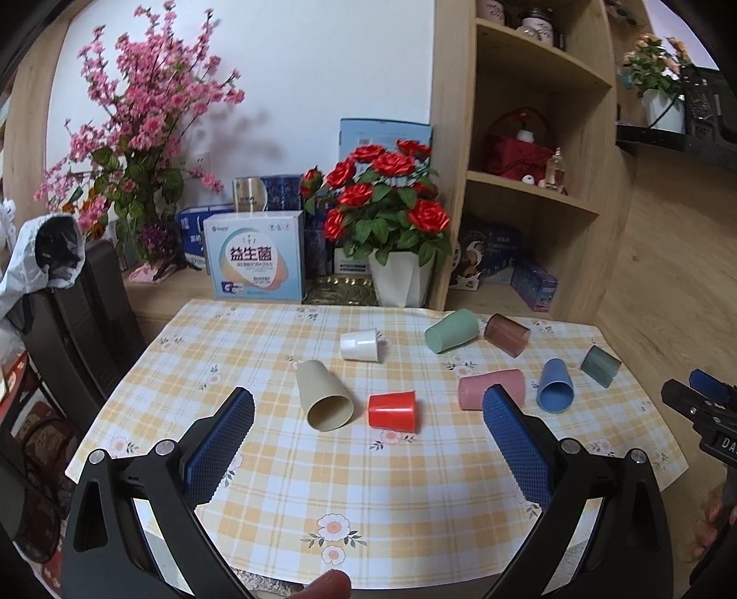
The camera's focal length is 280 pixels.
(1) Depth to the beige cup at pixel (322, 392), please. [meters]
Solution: 0.373 m
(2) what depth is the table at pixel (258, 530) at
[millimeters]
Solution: 243 mm
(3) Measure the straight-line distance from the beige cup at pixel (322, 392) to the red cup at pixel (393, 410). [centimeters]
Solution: 10.1 cm
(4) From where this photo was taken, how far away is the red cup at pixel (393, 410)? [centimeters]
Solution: 37.5 cm
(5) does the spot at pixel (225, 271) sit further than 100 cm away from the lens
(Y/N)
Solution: N
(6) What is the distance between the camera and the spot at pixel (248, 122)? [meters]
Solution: 0.764 m
